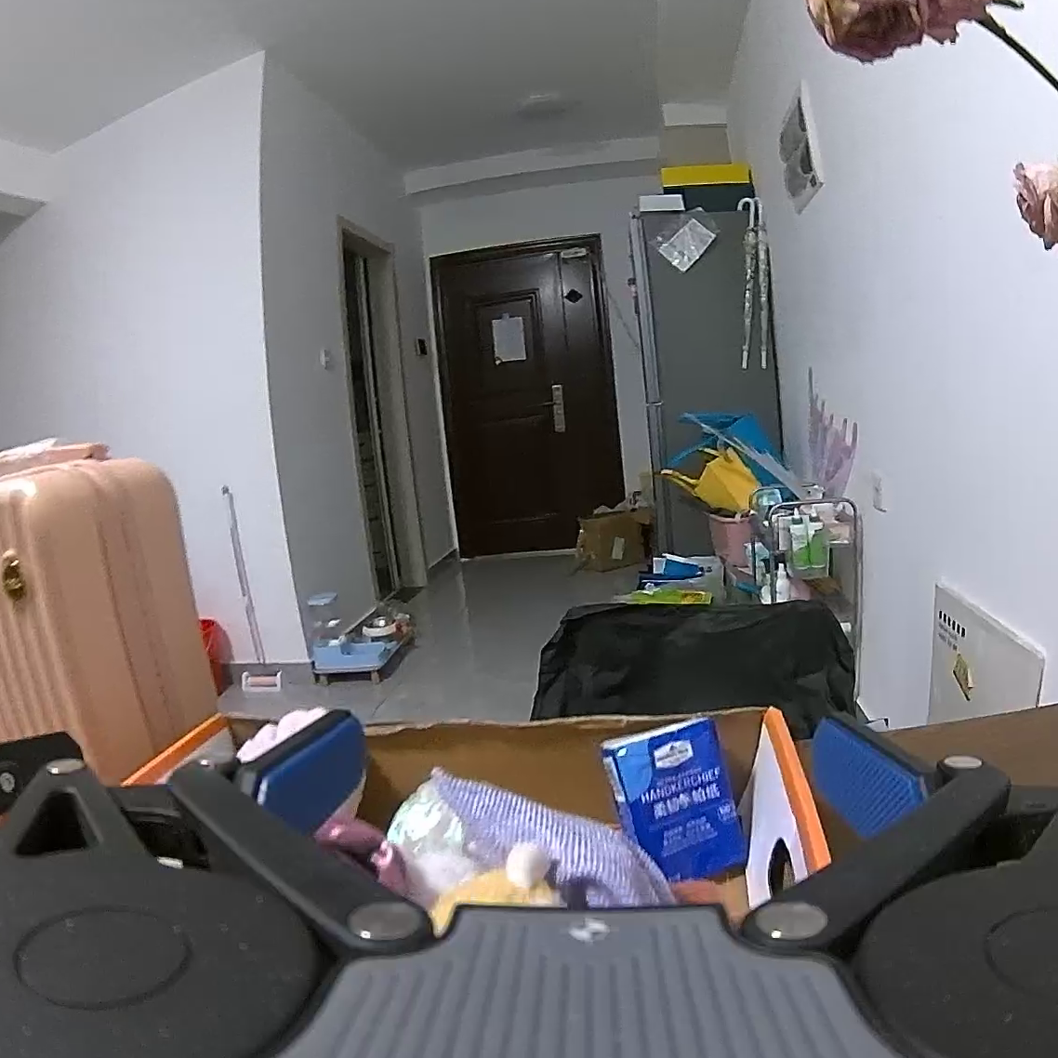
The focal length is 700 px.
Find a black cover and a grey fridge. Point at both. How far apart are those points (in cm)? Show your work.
Black cover: at (613, 657), depth ~ 111.2 cm
Grey fridge: at (690, 313), depth ~ 268.8 cm
Offset in the image plane ~ 120.6 cm
Depth offset = 268.8 - 111.2 = 157.6 cm
Straight-line distance = sqrt(offset in the image plane**2 + depth offset**2) = sqrt(120.6**2 + 157.6**2) = 198.4 cm
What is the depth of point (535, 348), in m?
4.473
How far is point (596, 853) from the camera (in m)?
0.191
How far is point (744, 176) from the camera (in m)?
2.614
